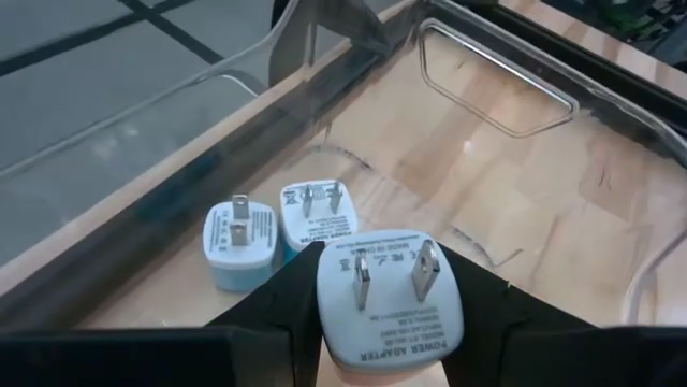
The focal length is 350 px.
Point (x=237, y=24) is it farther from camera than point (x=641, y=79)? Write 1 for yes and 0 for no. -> 1
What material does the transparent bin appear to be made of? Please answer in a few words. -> Clear plastic.
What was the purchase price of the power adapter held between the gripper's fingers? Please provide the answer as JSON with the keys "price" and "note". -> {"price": null, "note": "The purchase price cannot be determined from the photo."}
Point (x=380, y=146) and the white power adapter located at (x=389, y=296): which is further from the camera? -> I think point (x=380, y=146).
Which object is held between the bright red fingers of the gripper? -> The gripper's fingers are black rather than bright red, and they hold a power adapter.
